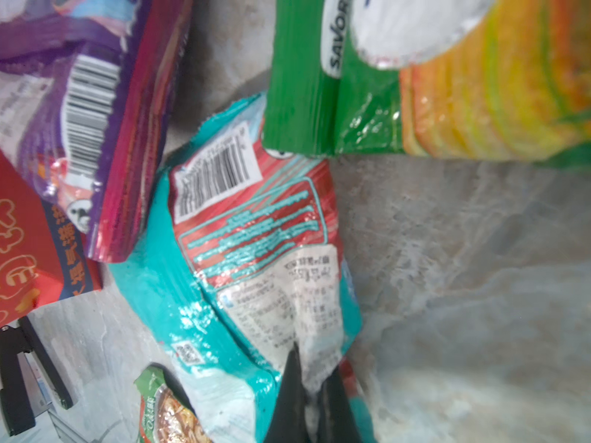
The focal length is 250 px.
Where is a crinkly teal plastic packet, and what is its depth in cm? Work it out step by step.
Position in the image: (233, 277)
Edge pixels: (178, 151), (320, 386)
Apparent size = √((320 − 178)² + (386 − 151)²) = 275 px
Physical size ≈ 9.2 cm
Distance from the camera = focal length × physical size / apparent size = 250 × 9.2 / 275 = 8.4 cm
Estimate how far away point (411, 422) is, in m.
0.10
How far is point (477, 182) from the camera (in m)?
0.07
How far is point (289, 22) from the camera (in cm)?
6.3
